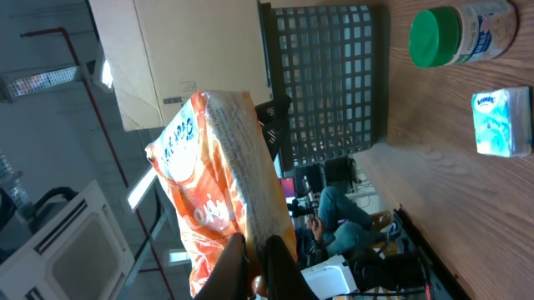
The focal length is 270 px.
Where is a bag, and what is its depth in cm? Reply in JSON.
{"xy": [209, 157], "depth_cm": 8.5}
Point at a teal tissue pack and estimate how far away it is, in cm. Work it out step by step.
Location: (501, 105)
Opposite edges: (500, 89), (505, 155)
Size in the image = sqrt((505 - 500)**2 + (155 - 89)**2) = 66 px
Real size ~ 7.3 cm
Depth = focal length * real size / size in the image = 270 * 7.3 / 66 = 29.9 cm
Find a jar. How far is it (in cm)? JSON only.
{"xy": [462, 33], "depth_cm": 28.7}
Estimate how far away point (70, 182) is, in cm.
318.7
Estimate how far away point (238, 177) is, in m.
0.081
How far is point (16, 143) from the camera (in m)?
2.754
